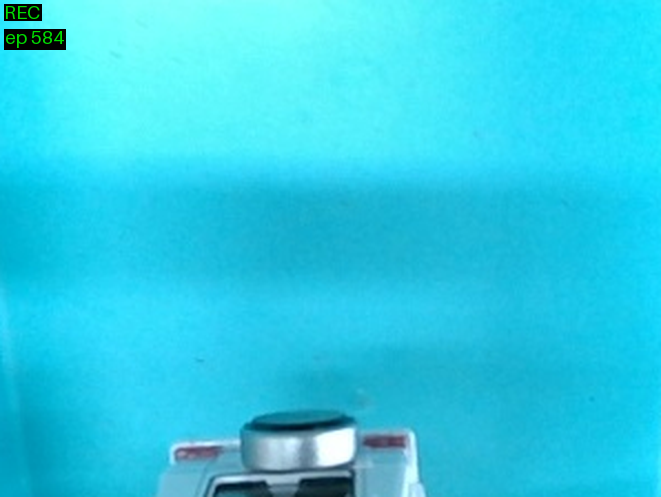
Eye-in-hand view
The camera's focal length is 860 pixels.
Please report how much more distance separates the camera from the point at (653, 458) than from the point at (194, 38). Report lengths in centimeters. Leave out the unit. 4.5
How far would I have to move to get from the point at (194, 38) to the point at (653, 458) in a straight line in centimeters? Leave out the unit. 20.5
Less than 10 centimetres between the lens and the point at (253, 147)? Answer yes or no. no
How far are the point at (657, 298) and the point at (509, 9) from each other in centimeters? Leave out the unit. 10.5
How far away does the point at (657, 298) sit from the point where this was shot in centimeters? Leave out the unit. 28.3
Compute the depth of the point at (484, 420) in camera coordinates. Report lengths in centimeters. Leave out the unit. 28.1
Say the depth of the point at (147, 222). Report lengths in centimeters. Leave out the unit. 25.3
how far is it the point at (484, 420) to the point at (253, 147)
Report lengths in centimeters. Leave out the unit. 11.6
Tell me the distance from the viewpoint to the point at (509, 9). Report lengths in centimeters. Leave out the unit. 26.0
